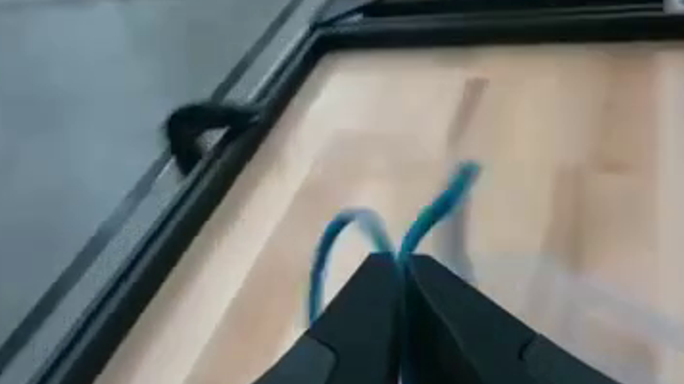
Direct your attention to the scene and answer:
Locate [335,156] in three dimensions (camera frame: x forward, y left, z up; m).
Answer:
(0.439, 0.005, 0.025)

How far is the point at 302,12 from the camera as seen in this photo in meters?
2.72

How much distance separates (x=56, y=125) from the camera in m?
2.46

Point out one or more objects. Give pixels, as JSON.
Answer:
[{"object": "blue band", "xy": [381, 240]}]

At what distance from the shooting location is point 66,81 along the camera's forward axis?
2749 millimetres

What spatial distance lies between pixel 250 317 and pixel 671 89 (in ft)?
1.00

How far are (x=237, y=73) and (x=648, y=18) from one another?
2.12 metres

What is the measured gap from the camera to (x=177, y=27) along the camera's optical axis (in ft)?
9.57

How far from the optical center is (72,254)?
182.1 centimetres

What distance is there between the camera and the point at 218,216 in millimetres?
419

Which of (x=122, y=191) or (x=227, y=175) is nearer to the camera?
(x=227, y=175)

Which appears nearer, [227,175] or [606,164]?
[606,164]

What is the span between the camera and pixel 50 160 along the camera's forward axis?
2263 millimetres

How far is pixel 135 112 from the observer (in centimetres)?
239.5

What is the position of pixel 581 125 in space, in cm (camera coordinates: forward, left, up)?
(40.0, -15.5, 4.3)

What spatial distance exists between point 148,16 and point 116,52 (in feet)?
1.12

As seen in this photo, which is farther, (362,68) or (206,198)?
(362,68)

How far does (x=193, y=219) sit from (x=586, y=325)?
9.63 inches
